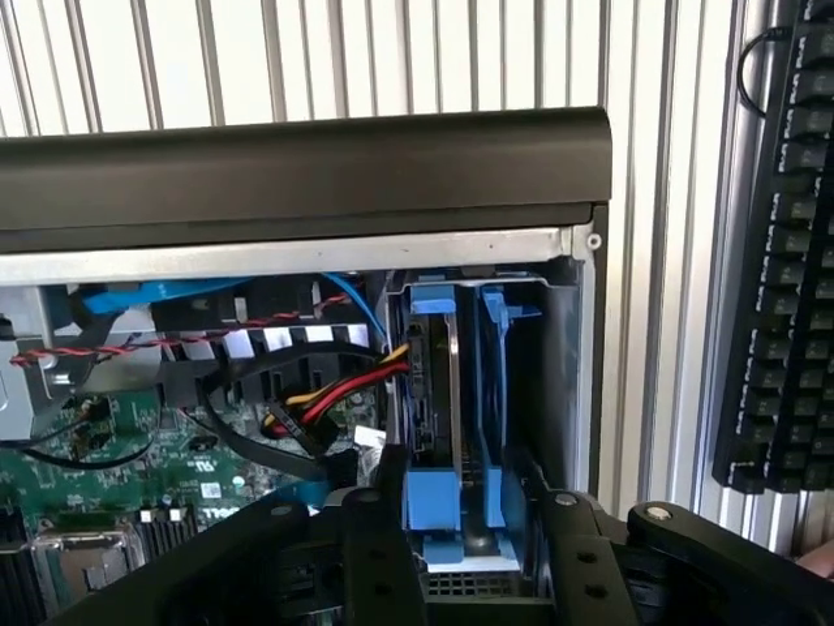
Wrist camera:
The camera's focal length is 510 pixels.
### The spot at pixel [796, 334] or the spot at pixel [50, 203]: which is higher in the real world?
The spot at pixel [50, 203].

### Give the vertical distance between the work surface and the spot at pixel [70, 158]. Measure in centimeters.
17.5 cm.

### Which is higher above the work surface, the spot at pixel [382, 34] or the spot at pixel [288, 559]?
The spot at pixel [288, 559].

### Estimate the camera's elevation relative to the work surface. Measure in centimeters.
34.7 cm.

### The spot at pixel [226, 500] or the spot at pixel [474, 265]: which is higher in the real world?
The spot at pixel [474, 265].

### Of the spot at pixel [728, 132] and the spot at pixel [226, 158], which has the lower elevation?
The spot at pixel [728, 132].

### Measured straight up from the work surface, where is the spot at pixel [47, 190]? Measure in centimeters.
17.6 cm.

